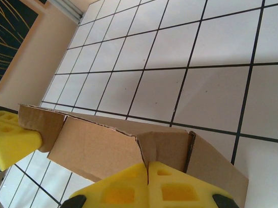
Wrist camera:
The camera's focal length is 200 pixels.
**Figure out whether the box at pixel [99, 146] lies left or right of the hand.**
left

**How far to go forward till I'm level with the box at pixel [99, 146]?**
0.061 m

